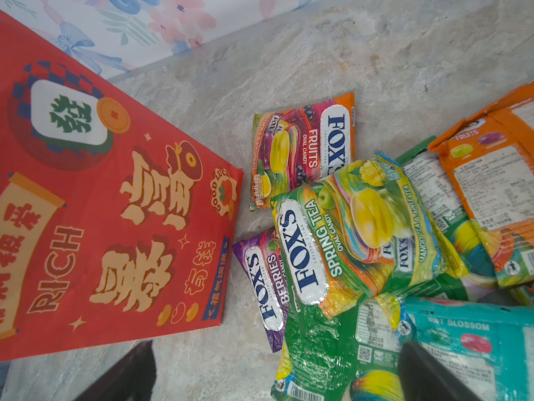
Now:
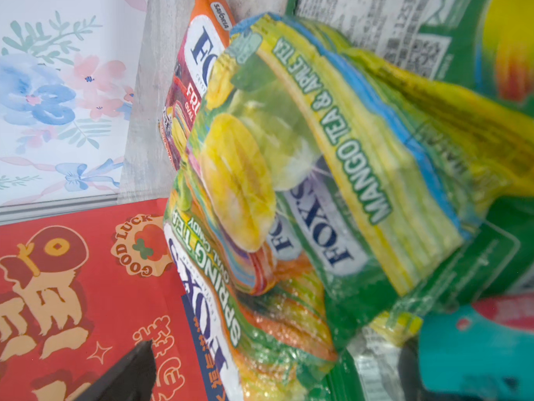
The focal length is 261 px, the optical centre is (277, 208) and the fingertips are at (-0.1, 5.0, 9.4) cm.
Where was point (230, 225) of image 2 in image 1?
[363, 233]
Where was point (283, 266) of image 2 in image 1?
[382, 258]
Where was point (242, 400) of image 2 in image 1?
[319, 300]
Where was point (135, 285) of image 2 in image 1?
[211, 213]
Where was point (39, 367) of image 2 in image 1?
[160, 228]
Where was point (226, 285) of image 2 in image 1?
[337, 252]
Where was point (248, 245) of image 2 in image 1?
[370, 245]
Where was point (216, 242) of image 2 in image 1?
[343, 233]
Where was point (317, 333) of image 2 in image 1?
[378, 285]
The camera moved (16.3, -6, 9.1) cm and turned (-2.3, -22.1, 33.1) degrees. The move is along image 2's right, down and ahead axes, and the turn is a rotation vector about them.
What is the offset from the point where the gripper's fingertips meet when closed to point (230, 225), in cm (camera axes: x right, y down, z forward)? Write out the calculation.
In image 1: (363, 233)
Lens distortion: small
Corrected for the turn = (363, 233) rotated by (2.3, 22.1, -33.1) degrees = (489, 131)
Disparity in x = 489 - 230 = 259 px
Pixels from centre = 489 - 277 = 212 px
Depth = (focal length * move right - pixels from centre * move ahead) / disparity = (261 * 16.3 - 212 * 9.1) / 259 = (4254.3 - 1929.2) / 259 = 2325.1 / 259 = 9.0 cm
Right of the camera = (x - centre x) * depth / focal length = (230 - 277) * 9.0 / 261 = -1.6 cm
Down from the camera = (y - centre y) * depth / focal length = (225 - 208) * 9.0 / 261 = 0.6 cm
From the fingertips = (right, down, depth) - fingertips = (-1.6, 0.6, 9.0) - (-0.1, 5.0, 9.4) = (-1.5, -4.4, -0.4) cm
Between the fingers? no
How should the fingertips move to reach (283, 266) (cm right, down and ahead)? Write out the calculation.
In image 1: (382, 258)
Lens distortion: small
Corrected for the turn = (382, 258) rotated by (2.3, 22.1, -33.1) degrees = (535, 142)
Disparity in x = 535 - 283 = 252 px
Pixels from centre = 535 - 277 = 258 px
Depth = (focal length * move right - pixels from centre * move ahead) / disparity = (261 * 16.3 - 258 * 9.1) / 252 = (4254.3 - 2347.8) / 252 = 1906.5 / 252 = 7.6 cm
Right of the camera = (x - centre x) * depth / focal length = (283 - 277) * 7.6 / 261 = 0.2 cm
Down from the camera = (y - centre y) * depth / focal length = (266 - 208) * 7.6 / 261 = 1.7 cm
From the fingertips = (right, down, depth) - fingertips = (0.2, 1.7, 7.6) - (-0.1, 5.0, 9.4) = (0.3, -3.3, -1.8) cm
Between the fingers? no
